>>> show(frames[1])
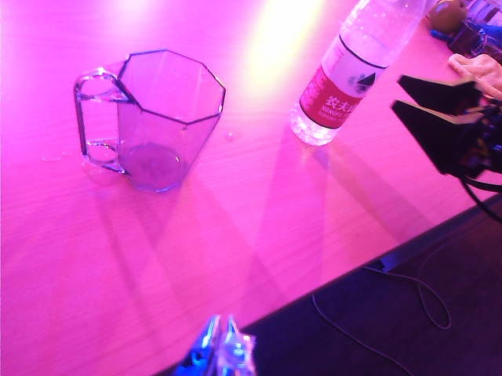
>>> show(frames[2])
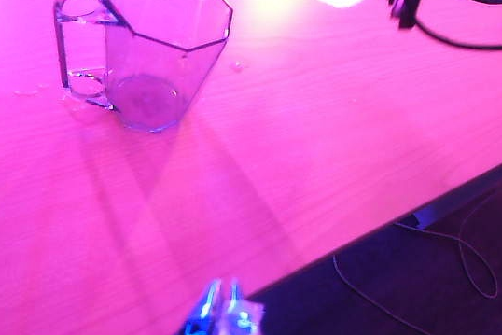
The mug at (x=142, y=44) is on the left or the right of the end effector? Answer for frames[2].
left
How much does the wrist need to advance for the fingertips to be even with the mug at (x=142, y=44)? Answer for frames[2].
~18 cm
